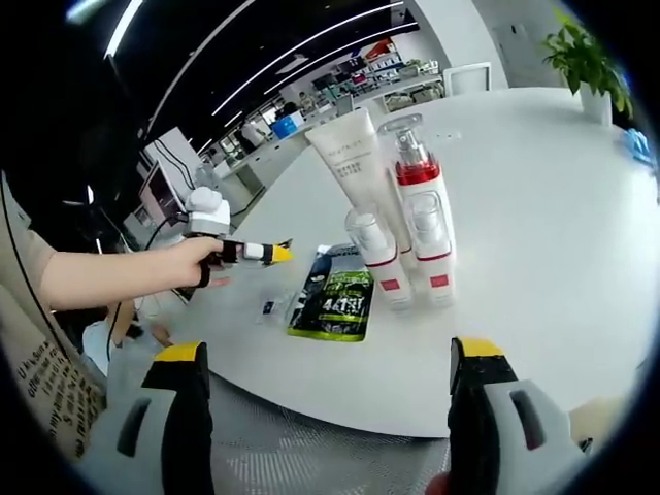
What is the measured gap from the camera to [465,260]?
0.213 m

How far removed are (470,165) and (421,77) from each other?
9.361ft

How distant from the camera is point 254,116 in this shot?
446.9 cm

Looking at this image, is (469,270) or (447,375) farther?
(469,270)

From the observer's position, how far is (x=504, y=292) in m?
0.160

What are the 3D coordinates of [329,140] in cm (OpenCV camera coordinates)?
(0.1, -9.1, 17.1)

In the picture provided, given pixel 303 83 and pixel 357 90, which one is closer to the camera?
pixel 357 90

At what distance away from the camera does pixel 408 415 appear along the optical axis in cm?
13.4

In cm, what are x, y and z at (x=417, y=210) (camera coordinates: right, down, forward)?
(6.0, -2.4, 13.6)

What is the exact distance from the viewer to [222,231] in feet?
0.999

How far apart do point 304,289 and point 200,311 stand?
1.039 ft

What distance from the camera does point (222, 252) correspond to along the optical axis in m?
0.301

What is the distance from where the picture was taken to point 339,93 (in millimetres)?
4040

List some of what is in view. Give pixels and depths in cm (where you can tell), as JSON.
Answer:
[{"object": "white tube", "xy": [356, 165], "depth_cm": 17.9}, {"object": "small bottle", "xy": [376, 253], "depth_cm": 16.4}, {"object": "tall pump bottle", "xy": [423, 211], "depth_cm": 13.3}, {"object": "dark packet", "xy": [335, 299], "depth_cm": 27.1}, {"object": "white table", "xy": [536, 258]}]

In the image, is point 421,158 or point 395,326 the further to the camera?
point 395,326

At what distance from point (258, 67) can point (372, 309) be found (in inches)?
207.13

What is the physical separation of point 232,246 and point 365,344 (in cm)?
23.1

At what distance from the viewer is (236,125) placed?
4.459 m
